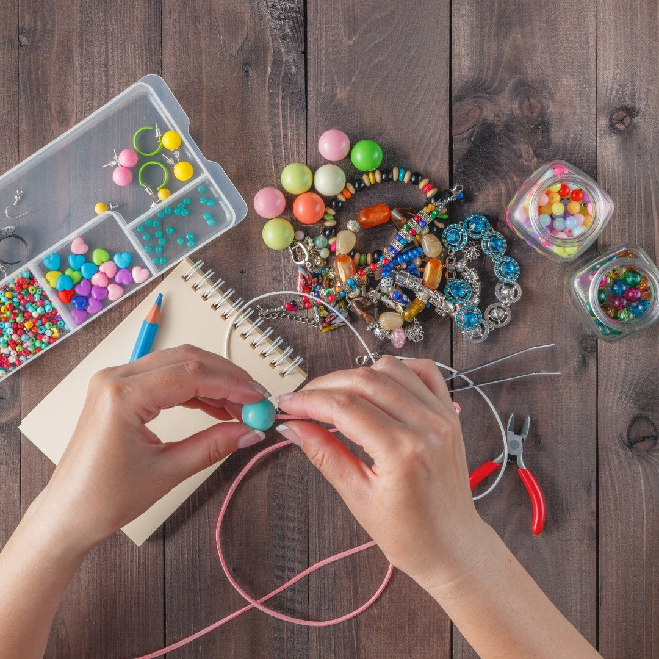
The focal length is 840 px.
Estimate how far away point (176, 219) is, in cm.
55.8
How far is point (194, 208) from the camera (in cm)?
55.6
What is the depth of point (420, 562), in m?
0.45
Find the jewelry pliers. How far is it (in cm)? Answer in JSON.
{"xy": [522, 472], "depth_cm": 54.0}
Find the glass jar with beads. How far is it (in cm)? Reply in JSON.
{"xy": [559, 210], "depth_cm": 53.5}
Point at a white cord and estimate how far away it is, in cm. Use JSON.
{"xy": [372, 360], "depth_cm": 54.6}
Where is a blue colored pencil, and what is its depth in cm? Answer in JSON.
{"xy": [147, 331], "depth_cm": 53.8}
